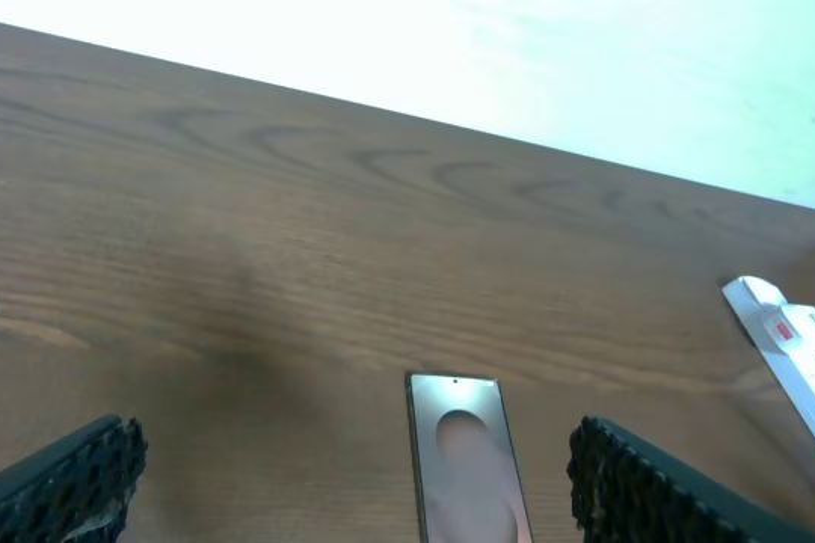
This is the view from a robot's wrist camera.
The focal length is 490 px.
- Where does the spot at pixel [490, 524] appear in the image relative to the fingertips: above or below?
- Below.
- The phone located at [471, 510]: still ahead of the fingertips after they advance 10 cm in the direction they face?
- Yes.
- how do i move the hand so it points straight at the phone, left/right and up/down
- 7.6 cm to the right and 21.3 cm down.
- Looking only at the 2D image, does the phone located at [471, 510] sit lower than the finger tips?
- Yes.
